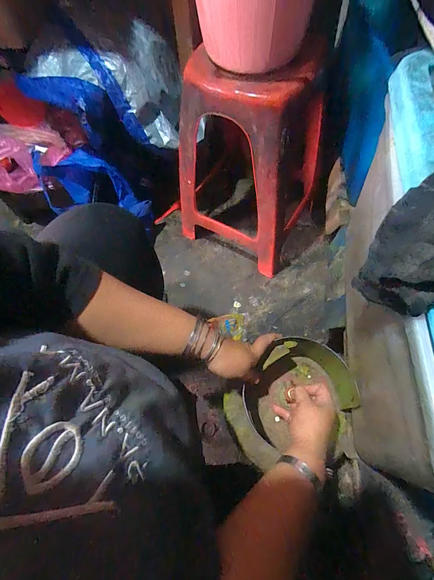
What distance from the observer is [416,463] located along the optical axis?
44.5 cm

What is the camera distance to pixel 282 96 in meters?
0.53

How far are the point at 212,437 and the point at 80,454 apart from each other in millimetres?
549

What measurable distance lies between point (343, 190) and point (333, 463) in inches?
23.90

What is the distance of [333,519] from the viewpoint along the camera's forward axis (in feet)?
1.56

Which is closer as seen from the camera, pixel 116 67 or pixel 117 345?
pixel 117 345

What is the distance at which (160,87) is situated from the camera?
2.109 ft

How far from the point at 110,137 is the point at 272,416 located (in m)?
0.79

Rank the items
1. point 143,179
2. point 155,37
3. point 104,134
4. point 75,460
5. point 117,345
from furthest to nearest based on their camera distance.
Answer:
1. point 143,179
2. point 104,134
3. point 155,37
4. point 117,345
5. point 75,460

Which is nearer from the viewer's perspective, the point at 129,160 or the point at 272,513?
the point at 272,513

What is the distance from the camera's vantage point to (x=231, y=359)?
1.378 ft

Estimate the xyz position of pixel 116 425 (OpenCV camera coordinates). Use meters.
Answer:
(-0.081, 0.110, 0.240)

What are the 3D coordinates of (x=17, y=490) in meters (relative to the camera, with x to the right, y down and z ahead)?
(-0.113, 0.113, 0.170)

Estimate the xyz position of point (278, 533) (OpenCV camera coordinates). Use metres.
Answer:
(0.103, 0.407, 0.488)

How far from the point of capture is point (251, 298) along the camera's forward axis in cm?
85.0

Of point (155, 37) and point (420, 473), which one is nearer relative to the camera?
point (420, 473)

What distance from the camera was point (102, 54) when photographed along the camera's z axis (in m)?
0.65

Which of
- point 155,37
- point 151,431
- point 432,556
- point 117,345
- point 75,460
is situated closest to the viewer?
point 75,460

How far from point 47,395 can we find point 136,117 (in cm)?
70.3

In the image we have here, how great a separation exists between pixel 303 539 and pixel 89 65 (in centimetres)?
101.9

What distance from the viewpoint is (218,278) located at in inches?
34.99

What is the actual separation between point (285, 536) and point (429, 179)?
0.56m

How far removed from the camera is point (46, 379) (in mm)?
203
